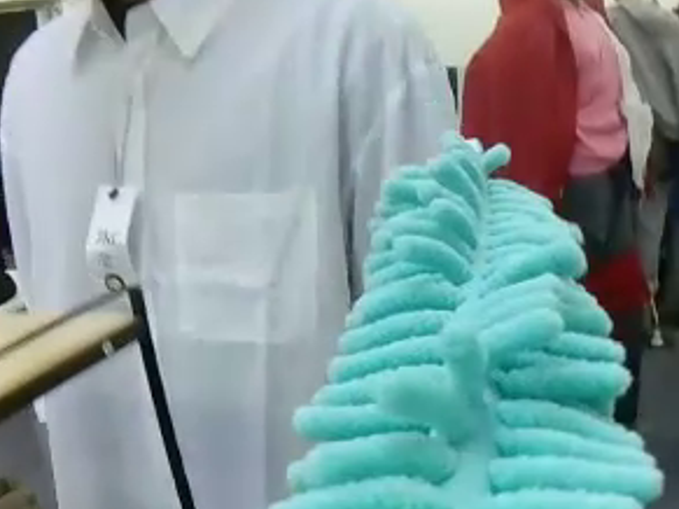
(1) In this picture, how far from the camera is pixel (600, 199)? (in m) Answer in JSON.
Solution: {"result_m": 2.24}
(2) Between pixel (570, 213) and pixel (94, 110), what's the distance? (in m) Answer in JSON.
Solution: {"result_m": 1.75}
(3) How far from pixel (507, 78) is pixel (668, 276)? (in m) Answer in JSON.
Solution: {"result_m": 1.44}
(4) Depth to pixel (556, 120), please. (in m) Answer in JSON.
Solution: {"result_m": 2.18}
